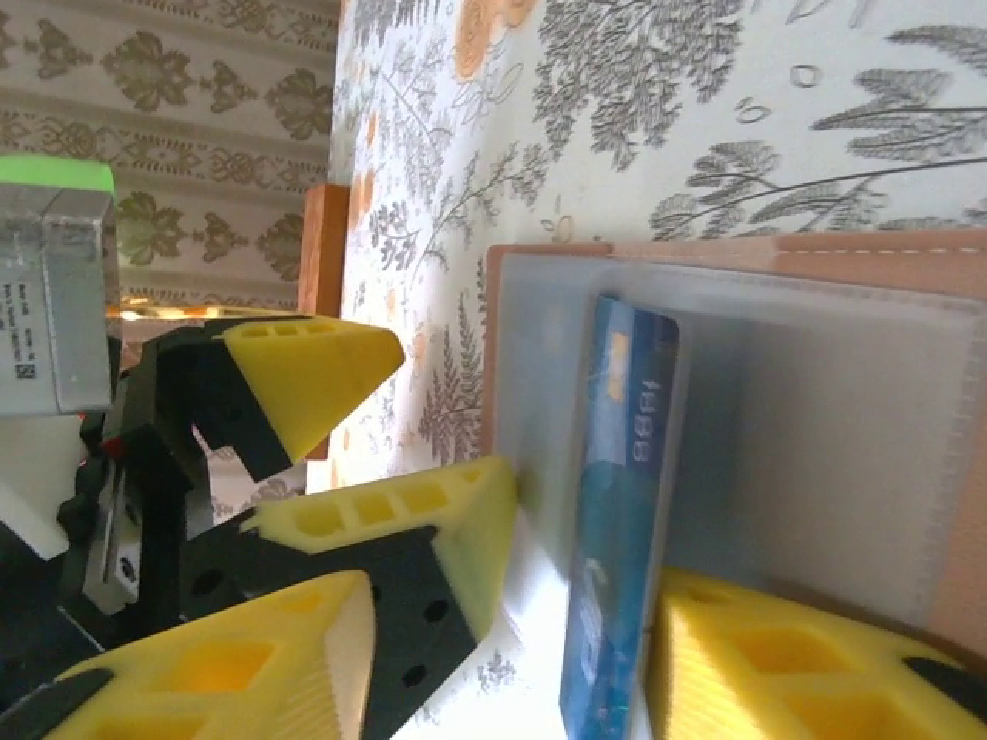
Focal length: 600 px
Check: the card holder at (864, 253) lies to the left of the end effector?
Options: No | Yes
No
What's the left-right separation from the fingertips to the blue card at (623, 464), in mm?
17 millimetres right
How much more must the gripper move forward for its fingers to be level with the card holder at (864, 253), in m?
0.012 metres
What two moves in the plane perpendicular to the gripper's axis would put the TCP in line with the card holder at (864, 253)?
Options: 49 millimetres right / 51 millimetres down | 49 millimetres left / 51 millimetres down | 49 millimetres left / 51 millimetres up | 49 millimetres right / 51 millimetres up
49 millimetres right / 51 millimetres up
